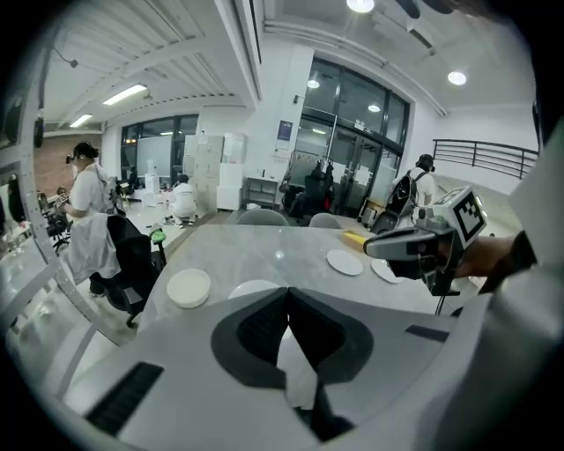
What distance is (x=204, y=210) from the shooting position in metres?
2.910

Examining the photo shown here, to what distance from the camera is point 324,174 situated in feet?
8.801

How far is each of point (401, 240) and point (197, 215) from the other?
3.416 metres

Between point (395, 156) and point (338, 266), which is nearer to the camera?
point (338, 266)

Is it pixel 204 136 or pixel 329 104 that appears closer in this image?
pixel 204 136

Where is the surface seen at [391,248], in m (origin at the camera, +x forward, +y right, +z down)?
(0.159, 0.152, 0.036)

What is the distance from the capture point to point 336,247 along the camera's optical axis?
2.050ft

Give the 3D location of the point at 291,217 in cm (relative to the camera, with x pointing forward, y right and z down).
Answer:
(308.7, 13.2, -15.4)

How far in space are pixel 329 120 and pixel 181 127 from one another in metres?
4.063

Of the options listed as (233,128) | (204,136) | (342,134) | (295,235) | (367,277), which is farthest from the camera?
(342,134)

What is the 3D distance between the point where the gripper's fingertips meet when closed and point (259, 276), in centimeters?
30.9

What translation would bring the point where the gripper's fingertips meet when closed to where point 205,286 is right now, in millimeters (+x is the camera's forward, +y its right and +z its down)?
(153, -192, 92)

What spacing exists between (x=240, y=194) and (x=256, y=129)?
1567 mm

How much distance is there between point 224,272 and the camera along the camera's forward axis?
0.367 meters

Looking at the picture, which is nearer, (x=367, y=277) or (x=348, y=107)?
(x=367, y=277)

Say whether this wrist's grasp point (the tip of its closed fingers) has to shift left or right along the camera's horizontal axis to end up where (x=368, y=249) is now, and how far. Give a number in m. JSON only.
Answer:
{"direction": "right", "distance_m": 0.120}

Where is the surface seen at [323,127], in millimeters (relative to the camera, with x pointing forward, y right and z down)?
(2945, 992, -2511)

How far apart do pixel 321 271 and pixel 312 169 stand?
3.221 meters

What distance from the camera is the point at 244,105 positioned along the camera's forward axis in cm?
238.3

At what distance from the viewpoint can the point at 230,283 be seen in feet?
1.111

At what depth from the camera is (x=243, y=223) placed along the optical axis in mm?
703

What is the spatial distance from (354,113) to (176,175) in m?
5.389

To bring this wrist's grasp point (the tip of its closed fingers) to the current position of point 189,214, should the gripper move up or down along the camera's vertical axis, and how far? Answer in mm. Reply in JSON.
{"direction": "up", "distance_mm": 243}

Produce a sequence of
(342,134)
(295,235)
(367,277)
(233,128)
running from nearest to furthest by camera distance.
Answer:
(367,277) → (295,235) → (233,128) → (342,134)

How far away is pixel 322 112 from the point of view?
2.752 m

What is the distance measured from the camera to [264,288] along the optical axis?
33.8cm

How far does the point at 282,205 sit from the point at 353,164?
2350 millimetres
